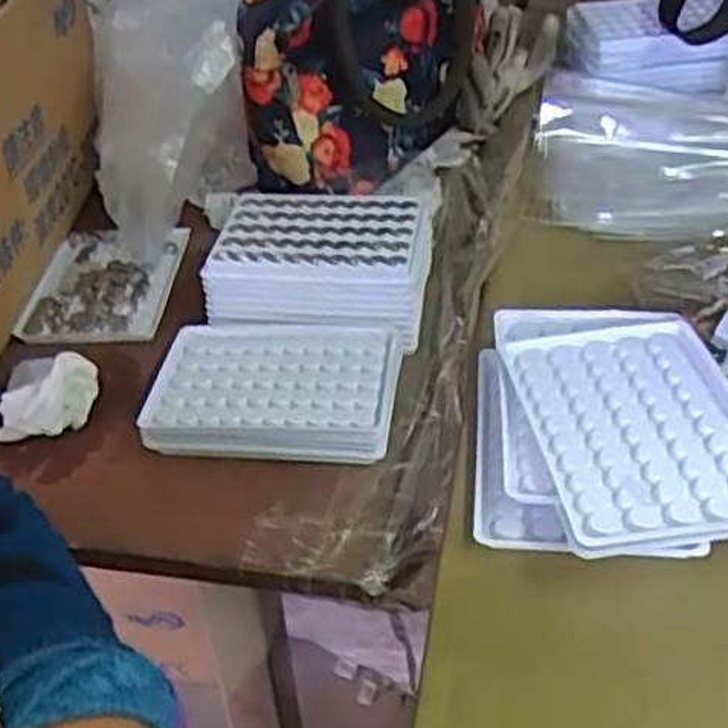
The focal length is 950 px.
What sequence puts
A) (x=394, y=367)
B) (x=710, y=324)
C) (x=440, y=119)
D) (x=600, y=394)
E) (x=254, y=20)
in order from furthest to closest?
(x=440, y=119)
(x=254, y=20)
(x=394, y=367)
(x=710, y=324)
(x=600, y=394)

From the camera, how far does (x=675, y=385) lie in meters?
0.43

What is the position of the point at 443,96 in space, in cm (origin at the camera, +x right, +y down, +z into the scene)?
(5.9, -19.7, 70.3)

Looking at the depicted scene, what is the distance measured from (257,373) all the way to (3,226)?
18.9 centimetres

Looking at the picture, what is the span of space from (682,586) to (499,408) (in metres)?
0.11

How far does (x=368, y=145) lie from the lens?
0.66 m

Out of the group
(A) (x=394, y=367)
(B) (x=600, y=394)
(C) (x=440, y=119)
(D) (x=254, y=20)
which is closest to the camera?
(B) (x=600, y=394)

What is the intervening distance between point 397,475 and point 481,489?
7.3cm

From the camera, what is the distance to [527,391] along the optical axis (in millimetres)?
432

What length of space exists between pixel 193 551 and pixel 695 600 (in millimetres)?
230

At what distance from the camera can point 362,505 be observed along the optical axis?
0.47 m

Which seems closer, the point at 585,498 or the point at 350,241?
the point at 585,498

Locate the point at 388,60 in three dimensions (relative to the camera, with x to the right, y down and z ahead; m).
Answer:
(0.017, -0.209, 0.655)

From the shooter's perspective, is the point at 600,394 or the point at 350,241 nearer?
the point at 600,394

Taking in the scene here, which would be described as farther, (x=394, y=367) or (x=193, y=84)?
(x=193, y=84)

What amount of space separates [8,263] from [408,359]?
0.821ft

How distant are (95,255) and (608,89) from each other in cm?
37.8

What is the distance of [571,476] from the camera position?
15.23 inches

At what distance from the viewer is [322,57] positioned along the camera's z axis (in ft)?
2.07

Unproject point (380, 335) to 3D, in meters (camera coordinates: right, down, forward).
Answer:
(0.009, -0.016, 0.537)

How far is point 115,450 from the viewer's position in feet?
1.70

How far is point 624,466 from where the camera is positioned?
0.39m

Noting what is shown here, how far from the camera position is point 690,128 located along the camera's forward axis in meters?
0.62
